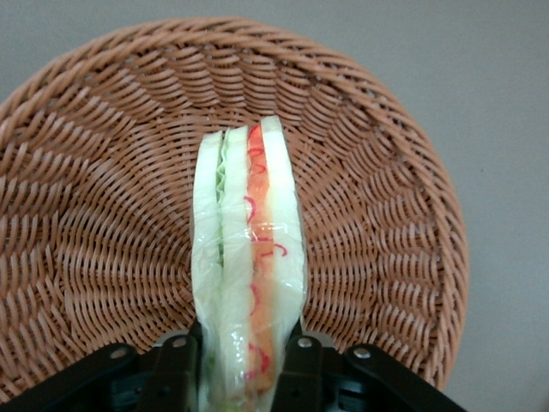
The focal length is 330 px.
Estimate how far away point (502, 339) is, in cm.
25.8
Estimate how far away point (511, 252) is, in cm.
25.4
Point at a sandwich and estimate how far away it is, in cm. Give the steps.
Position in the image: (248, 232)
Endpoints: (191, 263), (305, 263)
Apparent size = 305 − 191 = 114 px
Real size ≈ 4.8 cm
Depth = focal length × real size ÷ apparent size = 330 × 4.8 ÷ 114 = 13.9 cm
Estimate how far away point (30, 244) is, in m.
0.21
